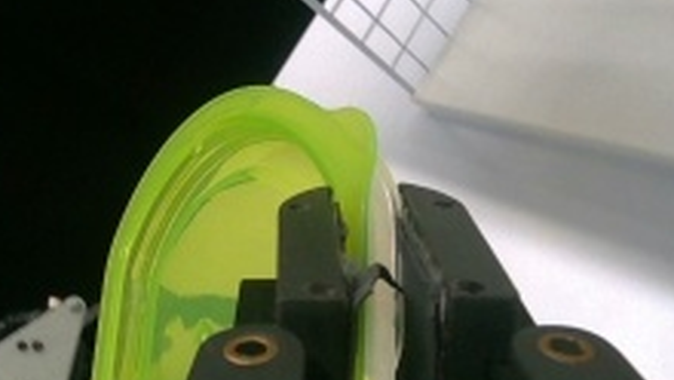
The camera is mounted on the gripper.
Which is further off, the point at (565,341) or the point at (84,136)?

the point at (84,136)

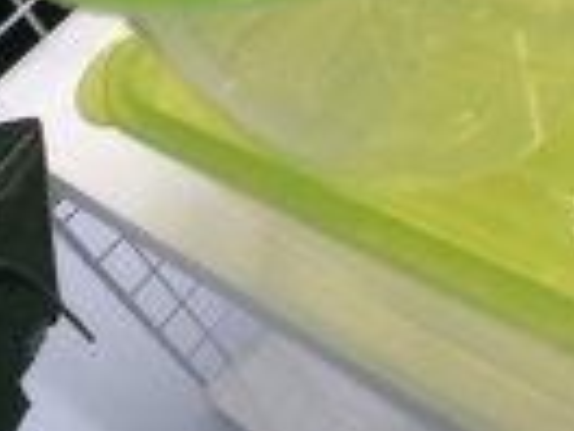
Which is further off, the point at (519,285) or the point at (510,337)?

the point at (510,337)

